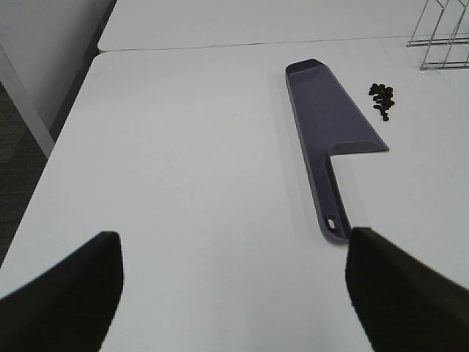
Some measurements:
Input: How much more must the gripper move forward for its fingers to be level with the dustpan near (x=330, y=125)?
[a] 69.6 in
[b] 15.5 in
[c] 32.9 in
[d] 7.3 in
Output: b
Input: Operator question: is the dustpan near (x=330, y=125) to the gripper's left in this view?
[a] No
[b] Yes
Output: a
